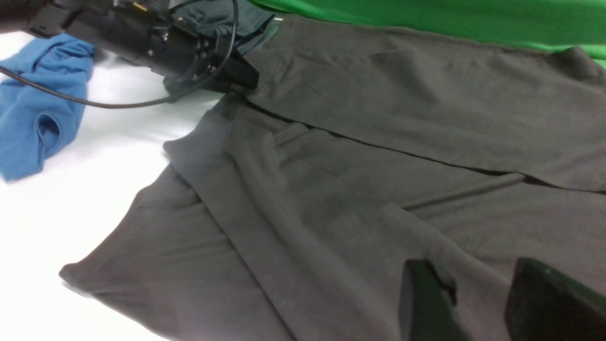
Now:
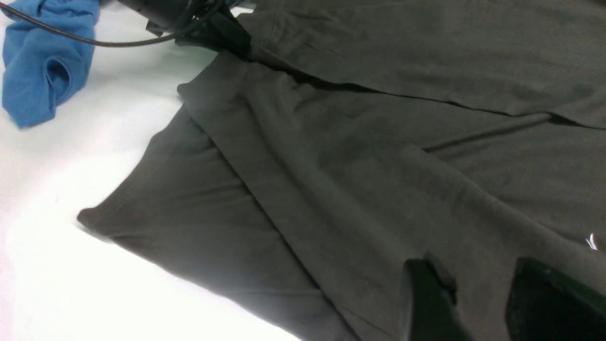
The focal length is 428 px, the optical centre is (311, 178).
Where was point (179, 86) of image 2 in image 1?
[165, 143]
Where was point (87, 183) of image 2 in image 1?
[72, 238]
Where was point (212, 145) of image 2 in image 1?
[198, 200]
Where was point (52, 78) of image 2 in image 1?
[42, 132]
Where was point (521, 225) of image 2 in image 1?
[498, 284]
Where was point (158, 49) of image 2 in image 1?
[149, 105]
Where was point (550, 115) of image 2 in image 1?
[524, 176]
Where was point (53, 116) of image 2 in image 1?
[40, 169]
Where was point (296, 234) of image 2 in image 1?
[279, 291]
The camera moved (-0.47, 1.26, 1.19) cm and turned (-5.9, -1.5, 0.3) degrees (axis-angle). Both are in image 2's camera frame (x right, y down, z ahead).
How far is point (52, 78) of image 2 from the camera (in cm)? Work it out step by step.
Same point in image 1: (42, 132)
Lens distortion: small
With the camera's turn undone = (42, 132) rotated by (5.9, 1.5, -0.3) degrees = (53, 89)
Disparity in y = 89 - 78 = 11 px
Pixels from centre = 89 - 178 = -89 px
Depth = (focal length * move down - pixels from centre * move ahead) / disparity = (428 * 1.26 - (-89) * 1.19) / 11 = (539.28 - (-105.91)) / 11 = 645.19 / 11 = 58.7 cm
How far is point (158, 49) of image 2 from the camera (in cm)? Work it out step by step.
Same point in image 1: (149, 105)
Lens distortion: small
With the camera's turn undone = (149, 105) rotated by (5.9, 1.5, -0.3) degrees = (158, 60)
Disparity in y = 60 - 49 = 11 px
Pixels from centre = 60 - 178 = -118 px
Depth = (focal length * move down - pixels from centre * move ahead) / disparity = (428 * 1.26 - (-118) * 1.19) / 11 = (539.28 - (-140.42)) / 11 = 679.7 / 11 = 61.8 cm
